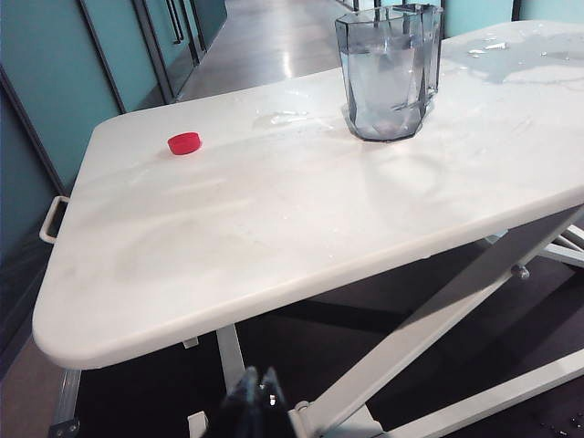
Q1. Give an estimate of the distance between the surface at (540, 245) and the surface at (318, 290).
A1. 303 mm.

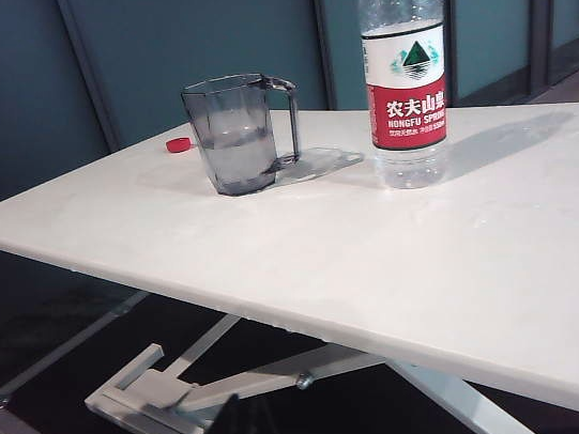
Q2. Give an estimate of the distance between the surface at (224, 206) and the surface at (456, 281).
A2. 243 mm.

